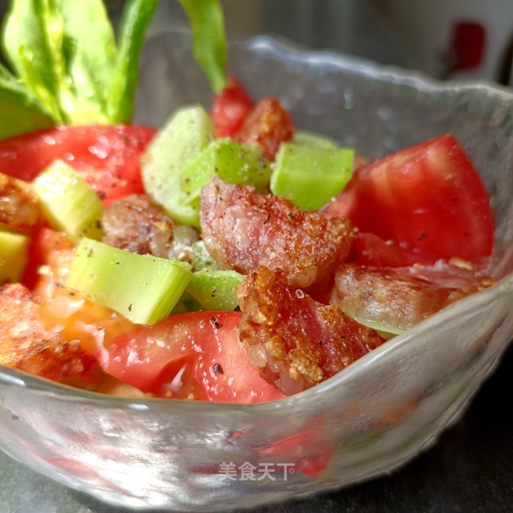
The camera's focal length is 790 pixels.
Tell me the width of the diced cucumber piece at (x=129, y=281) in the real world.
Measured across, the diced cucumber piece at (x=129, y=281) comes to 1.4 cm.

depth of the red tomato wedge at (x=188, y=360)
Measured from the camera, the red tomato wedge at (x=188, y=360) is 17.7 cm away.

